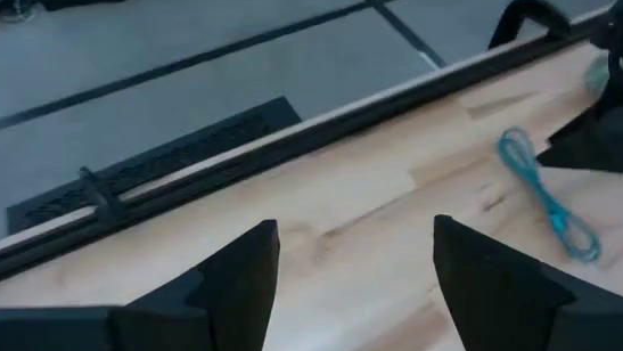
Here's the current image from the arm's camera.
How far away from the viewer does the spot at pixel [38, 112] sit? I'd estimate 1671 millimetres.
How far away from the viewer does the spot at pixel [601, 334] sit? I'd estimate 48 millimetres.
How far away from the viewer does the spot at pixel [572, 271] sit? I'd estimate 341 millimetres.
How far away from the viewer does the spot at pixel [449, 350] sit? I'd estimate 308 millimetres.
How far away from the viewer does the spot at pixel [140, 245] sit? I'd estimate 374 millimetres.
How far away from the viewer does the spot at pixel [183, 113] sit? I'd estimate 1632 millimetres.
